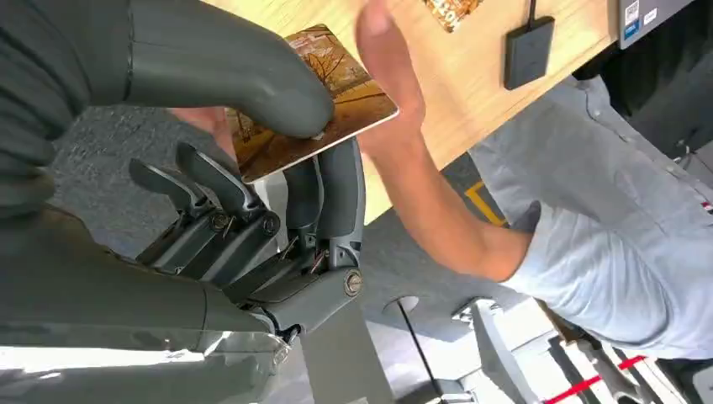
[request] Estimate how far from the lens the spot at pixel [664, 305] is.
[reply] approx. 41.3 centimeters
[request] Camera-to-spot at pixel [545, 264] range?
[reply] approx. 39.9 centimeters
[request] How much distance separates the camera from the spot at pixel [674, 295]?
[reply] approx. 41.9 centimeters
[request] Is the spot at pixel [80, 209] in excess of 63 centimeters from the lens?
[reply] yes
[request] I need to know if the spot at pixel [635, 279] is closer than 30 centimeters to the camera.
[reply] no
